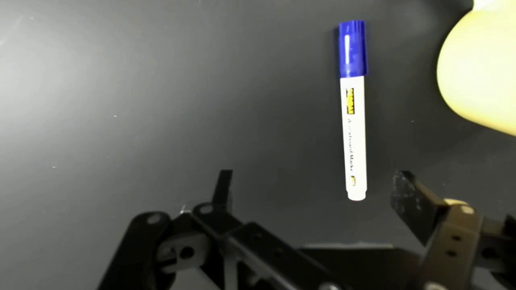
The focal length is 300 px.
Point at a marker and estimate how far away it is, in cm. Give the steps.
Location: (354, 129)
Edge pixels: (350, 20), (357, 200)
Size in pixels = sqrt((357 - 350)**2 + (200 - 20)**2) = 180 px
Physical size ~ 13.0 cm
Depth = focal length * physical size / size in pixels = 300 * 13.0 / 180 = 21.7 cm
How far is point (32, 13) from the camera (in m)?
0.210
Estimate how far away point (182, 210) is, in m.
0.249
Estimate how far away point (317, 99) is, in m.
0.222
